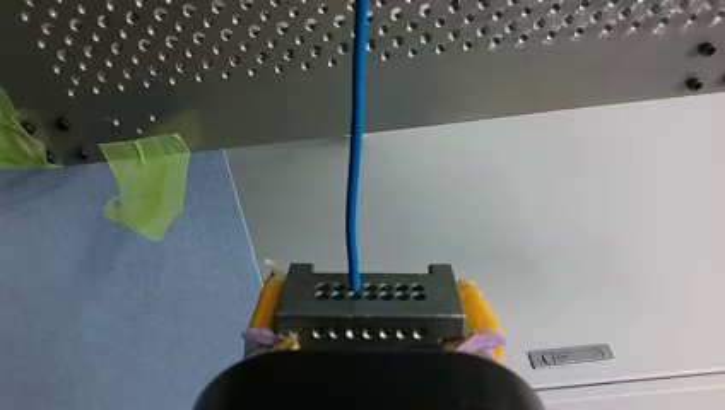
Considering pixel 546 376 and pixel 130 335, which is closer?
pixel 130 335

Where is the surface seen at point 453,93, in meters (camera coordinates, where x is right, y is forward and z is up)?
(0.071, 0.407, 0.100)

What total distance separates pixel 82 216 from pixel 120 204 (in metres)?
0.118

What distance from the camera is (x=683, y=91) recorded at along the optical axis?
0.413m

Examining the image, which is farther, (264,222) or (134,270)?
(264,222)

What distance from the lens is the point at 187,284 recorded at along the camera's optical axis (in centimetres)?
59.1

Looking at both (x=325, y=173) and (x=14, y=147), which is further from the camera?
(x=325, y=173)

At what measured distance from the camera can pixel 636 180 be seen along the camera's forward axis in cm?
64.1

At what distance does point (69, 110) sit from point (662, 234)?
70.8 cm

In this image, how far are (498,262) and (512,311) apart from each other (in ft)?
0.341

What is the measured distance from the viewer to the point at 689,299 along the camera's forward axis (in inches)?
30.80

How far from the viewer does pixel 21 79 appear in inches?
15.16

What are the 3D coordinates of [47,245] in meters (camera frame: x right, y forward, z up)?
(-0.335, 0.545, -0.027)

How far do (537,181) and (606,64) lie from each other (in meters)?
0.256

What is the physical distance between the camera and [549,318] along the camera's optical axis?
786 millimetres

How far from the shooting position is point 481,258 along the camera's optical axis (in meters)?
0.725

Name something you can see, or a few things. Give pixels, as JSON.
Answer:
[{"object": "connector", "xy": [368, 294]}]

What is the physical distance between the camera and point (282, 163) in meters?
0.624
